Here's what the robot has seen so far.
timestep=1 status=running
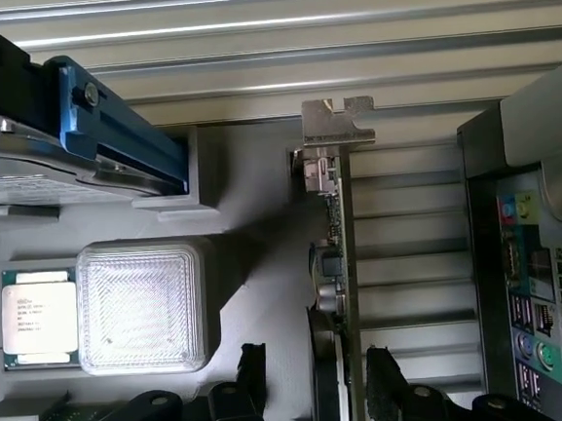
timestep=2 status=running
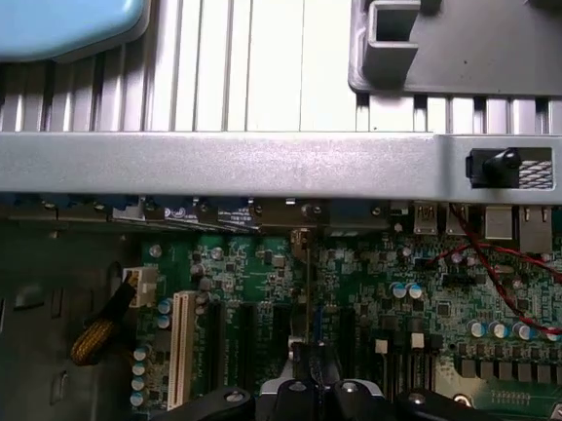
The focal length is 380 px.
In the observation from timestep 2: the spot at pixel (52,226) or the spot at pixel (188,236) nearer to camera The spot at pixel (52,226).
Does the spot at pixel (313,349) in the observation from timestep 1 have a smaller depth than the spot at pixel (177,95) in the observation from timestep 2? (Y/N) Y.
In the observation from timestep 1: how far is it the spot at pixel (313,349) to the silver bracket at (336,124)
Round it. About 9 centimetres.
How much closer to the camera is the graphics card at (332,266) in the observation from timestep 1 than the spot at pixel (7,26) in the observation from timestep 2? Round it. 11 centimetres.
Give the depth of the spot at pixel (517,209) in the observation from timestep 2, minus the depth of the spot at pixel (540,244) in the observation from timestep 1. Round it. 3 centimetres.
